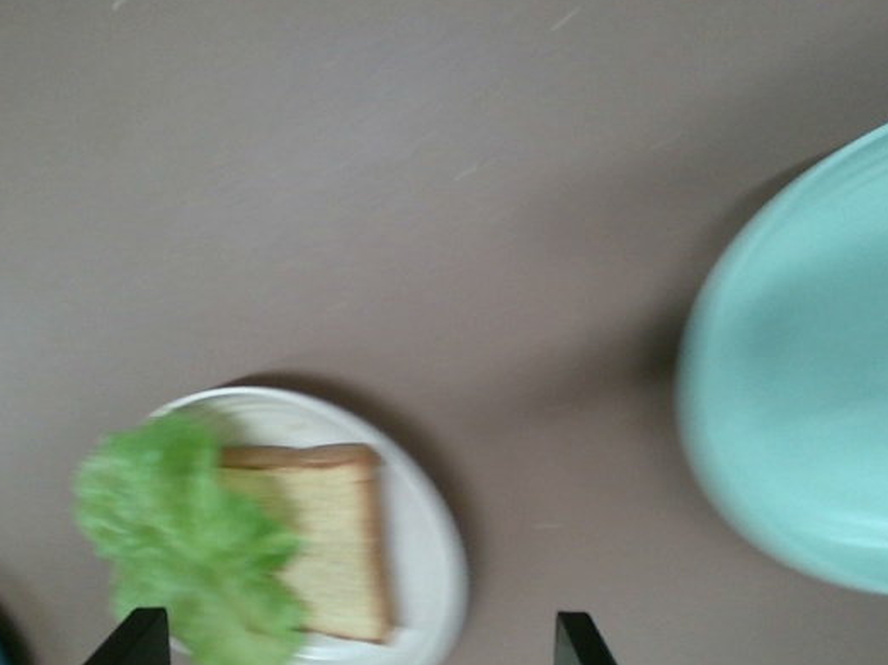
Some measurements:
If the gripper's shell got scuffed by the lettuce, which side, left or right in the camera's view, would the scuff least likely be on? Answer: Right
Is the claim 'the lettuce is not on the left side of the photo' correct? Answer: No
